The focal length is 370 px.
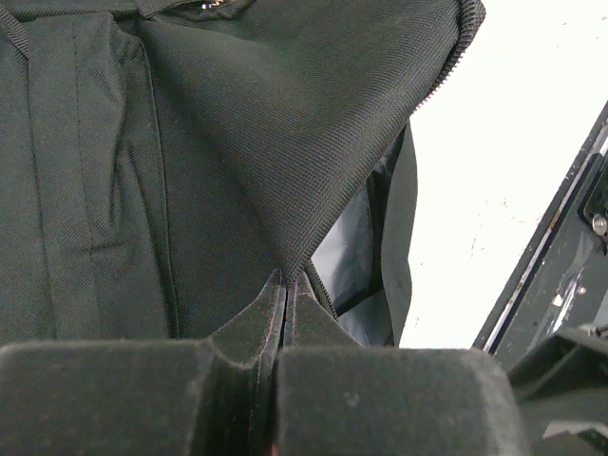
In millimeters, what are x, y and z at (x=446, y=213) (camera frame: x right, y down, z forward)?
(156, -22, 415)

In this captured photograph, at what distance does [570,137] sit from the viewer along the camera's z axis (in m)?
0.511

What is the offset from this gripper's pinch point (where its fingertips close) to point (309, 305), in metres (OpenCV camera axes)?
(0.007, 0.002, -0.044)

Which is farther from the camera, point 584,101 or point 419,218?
point 584,101

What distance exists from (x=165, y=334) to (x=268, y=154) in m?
0.159

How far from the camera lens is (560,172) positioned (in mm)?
497

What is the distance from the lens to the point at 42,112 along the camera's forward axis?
243 mm

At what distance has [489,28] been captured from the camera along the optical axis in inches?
18.26

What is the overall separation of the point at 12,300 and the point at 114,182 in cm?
9.4

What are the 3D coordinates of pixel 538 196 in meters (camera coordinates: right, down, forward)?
(0.300, -0.047, 0.477)

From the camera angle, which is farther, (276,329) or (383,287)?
(383,287)

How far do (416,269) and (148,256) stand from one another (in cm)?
26.7

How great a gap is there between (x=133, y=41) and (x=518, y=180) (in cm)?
44.5

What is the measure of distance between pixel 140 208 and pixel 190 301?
0.074m

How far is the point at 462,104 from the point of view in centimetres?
43.6

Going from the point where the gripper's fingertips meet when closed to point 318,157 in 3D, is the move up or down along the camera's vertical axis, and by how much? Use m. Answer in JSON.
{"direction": "up", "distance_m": 0.047}

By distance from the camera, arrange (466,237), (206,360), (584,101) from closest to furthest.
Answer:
(206,360) → (466,237) → (584,101)

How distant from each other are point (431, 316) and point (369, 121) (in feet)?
1.010

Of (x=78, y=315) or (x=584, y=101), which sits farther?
(x=584, y=101)

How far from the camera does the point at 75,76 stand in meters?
0.253

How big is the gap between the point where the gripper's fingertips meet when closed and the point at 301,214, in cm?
2.8

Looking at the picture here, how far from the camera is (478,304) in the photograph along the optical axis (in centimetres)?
42.5

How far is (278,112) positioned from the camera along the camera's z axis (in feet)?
0.528

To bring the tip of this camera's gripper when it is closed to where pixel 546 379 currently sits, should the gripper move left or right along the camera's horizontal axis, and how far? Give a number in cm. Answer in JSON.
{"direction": "right", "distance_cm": 14.3}

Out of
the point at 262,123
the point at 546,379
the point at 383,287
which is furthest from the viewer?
the point at 383,287

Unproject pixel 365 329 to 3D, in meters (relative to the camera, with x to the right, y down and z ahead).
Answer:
(0.055, 0.090, 0.347)

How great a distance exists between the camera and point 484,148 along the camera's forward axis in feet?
1.460
